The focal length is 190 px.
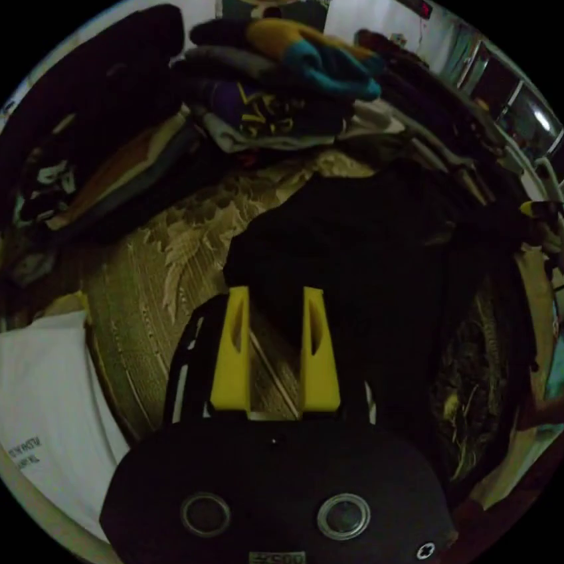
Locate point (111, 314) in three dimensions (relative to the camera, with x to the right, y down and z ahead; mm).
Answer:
(-261, 42, 214)

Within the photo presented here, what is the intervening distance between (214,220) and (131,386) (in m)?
0.278

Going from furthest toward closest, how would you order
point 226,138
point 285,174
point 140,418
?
1. point 285,174
2. point 226,138
3. point 140,418

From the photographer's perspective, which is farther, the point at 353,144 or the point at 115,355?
the point at 353,144

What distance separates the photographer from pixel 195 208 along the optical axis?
0.958 ft

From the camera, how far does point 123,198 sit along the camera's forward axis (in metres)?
0.223

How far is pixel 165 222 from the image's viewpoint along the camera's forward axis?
276 millimetres

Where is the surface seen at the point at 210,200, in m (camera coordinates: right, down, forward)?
(-0.123, -0.145, 0.302)

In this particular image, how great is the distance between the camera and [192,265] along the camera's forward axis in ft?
0.821

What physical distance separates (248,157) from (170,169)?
140 mm

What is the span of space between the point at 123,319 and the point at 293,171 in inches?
15.74

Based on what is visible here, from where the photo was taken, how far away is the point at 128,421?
158mm

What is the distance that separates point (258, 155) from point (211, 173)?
0.093 meters

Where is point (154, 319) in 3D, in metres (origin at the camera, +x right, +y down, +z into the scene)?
(-0.174, 0.047, 0.217)

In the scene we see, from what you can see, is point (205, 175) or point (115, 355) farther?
point (205, 175)

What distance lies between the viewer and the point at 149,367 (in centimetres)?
19.3

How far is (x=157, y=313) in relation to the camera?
220mm

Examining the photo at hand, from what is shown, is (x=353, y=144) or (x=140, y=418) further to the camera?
(x=353, y=144)

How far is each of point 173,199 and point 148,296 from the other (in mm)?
175

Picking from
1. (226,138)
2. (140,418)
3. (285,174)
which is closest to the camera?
(140,418)

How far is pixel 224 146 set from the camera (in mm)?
246

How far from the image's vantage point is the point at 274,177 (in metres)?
0.338

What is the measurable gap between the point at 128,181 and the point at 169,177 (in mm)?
69
